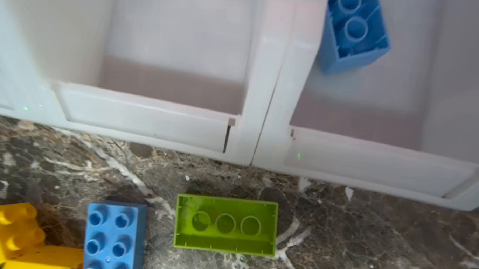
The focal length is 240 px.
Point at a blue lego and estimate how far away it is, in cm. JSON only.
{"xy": [354, 42], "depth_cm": 13.4}
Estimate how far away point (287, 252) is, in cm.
16.0
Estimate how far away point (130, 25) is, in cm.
16.3
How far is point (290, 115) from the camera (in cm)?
10.4
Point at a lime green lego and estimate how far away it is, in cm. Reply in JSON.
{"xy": [226, 225], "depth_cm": 15.1}
